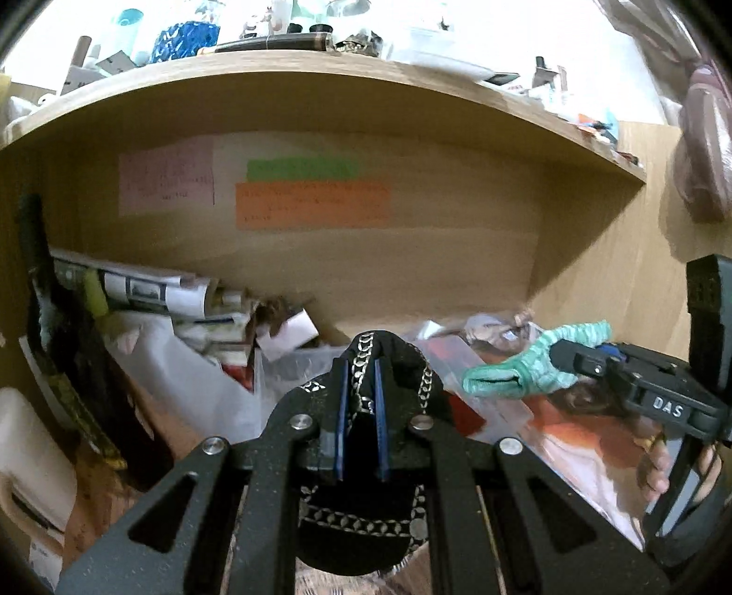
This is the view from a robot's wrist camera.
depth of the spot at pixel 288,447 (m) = 0.069
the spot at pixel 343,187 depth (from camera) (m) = 0.350
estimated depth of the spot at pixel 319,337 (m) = 0.424
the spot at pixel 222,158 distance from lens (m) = 0.289
